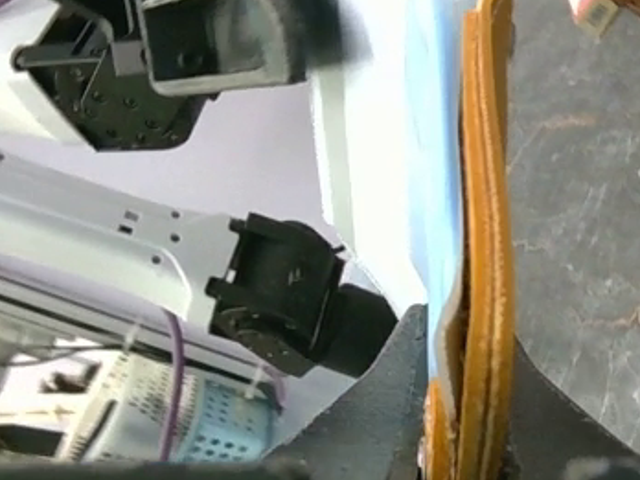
- What's the depth to the spot at pixel (530, 236)?
- Seen from the camera, the spot at pixel (530, 236) lies at a depth of 475 mm.
- What's the range from the camera to the spot at pixel (331, 335)?
- The camera sees the spot at pixel (331, 335) at a depth of 546 mm.
- From the spot at pixel (160, 217), how far is the spot at pixel (331, 335)?
- The actual distance between the spot at pixel (160, 217) and the spot at pixel (331, 335) is close to 135 mm.
- Estimate depth: the spot at pixel (160, 217).
- The depth at the spot at pixel (160, 217) is 532 mm.
- I need to know: is the spot at pixel (528, 477) over 170 mm from the camera?
- no
- Would you say the spot at pixel (639, 291) sits under 500 mm away from the camera?
- yes
